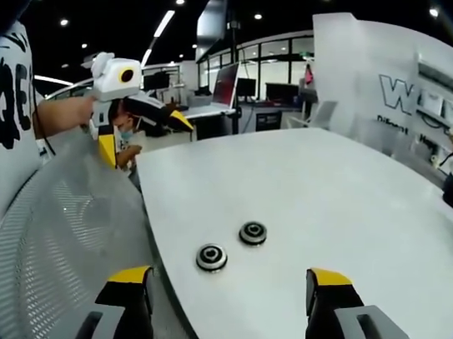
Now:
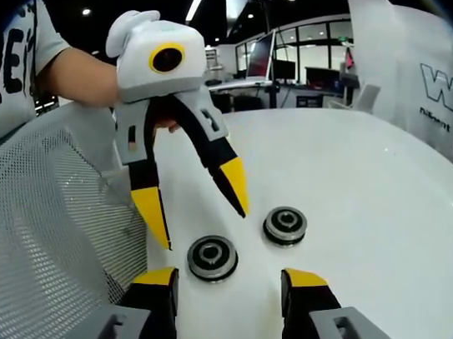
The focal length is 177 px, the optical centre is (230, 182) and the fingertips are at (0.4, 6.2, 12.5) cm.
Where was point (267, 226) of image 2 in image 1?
[241, 234]
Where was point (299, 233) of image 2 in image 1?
[262, 237]
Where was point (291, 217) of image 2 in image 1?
[256, 228]
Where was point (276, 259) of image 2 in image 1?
[249, 254]
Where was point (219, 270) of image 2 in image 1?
[217, 263]
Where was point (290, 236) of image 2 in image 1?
[257, 239]
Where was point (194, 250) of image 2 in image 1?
[201, 251]
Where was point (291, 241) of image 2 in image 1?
[258, 242]
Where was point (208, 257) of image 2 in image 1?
[209, 256]
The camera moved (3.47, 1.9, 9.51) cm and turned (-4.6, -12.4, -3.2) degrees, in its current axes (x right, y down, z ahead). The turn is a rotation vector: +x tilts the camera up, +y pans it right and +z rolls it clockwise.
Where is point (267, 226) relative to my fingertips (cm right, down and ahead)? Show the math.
Match in image 1: (241, 234)
Lens distortion: small
Corrected for the turn = (241, 234) rotated by (4.6, 12.4, 3.2) degrees = (277, 222)
Shift in x = 277 − 267 = 10 px
Pixels from centre = 277 − 230 = 47 px
Depth = (focal length × move right − pixels from centre × move ahead) / shift = (177 × 3.47 − 47 × 9.51) / 10 = (614.19 − 446.97) / 10 = 167.22 / 10 = 16.7 cm
Right of the camera = (x − centre x) × depth / focal length = (267 − 230) × 16.7 / 177 = 3.5 cm
Down from the camera = (y − centre y) × depth / focal length = (226 − 182) × 16.7 / 177 = 4.2 cm
From the fingertips = (right, down, depth) − fingertips = (3.5, 4.2, 16.7) − (0.4, 6.2, 12.5) = (3.1, -2.0, 4.2) cm
Is that point where the fingertips would close? no
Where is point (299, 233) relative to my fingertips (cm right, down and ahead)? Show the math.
Match in image 1: (262, 237)
Lens distortion: small
Corrected for the turn = (262, 237) rotated by (4.6, 12.4, 3.2) degrees = (300, 228)
Shift in y = 228 − 233 = -5 px, too small to triangulate
Depth ≈ 15.0 cm
Right of the camera ≈ 6.4 cm
Down from the camera ≈ 4.7 cm
From the fingertips = (right, down, depth) − fingertips = (6.4, 4.7, 15.0) − (0.4, 6.2, 12.5) = (6.0, -1.5, 2.5) cm
Is that point where the fingertips would close? no
